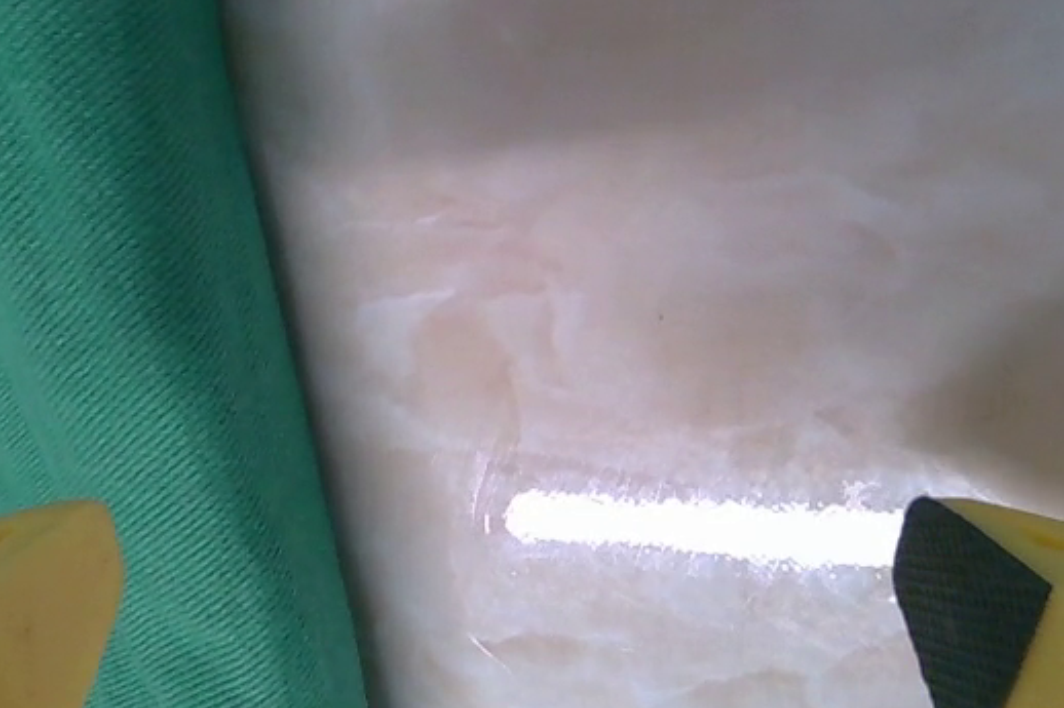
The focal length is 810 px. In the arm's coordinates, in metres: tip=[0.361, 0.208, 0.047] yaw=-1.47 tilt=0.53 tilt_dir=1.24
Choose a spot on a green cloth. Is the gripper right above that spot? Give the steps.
Green cloth: at (68, 333)
Where the gripper would land: (623, 415)
Offset right in the picture ≈ -0.081 m
Offset up in the picture ≈ 0.011 m
Picture right, in the arm's axes = (cos(yaw), sin(yaw)) = (cos(-1.47), sin(-1.47)) = (0.101, -0.995)
Picture up, in the arm's axes = (-sin(yaw), cos(yaw)) = (0.995, 0.101)
Move = offset right * picture right + offset up * picture up = -0.081 * (0.101, -0.995) + 0.011 * (0.995, 0.101) = (0.003, 0.082) m
New position = tip + move = (0.361, 0.208) + (0.003, 0.082) = (0.364, 0.290) m
Length of the move = sqrt(0.003^2 + 0.082^2) = 0.082 m
Lined up (within 0.02 m)? 0.082 >= 0.02, so no
